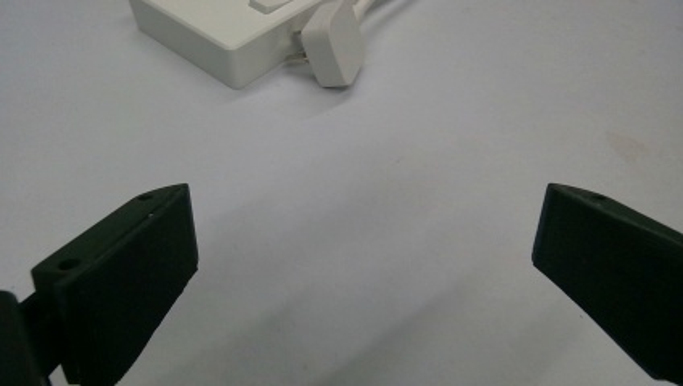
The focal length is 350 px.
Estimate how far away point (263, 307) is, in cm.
12.2
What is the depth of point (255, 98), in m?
0.182
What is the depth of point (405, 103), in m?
0.188
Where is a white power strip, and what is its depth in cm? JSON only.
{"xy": [235, 36], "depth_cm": 17.2}
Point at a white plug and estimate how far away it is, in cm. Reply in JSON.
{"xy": [332, 42], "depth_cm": 16.5}
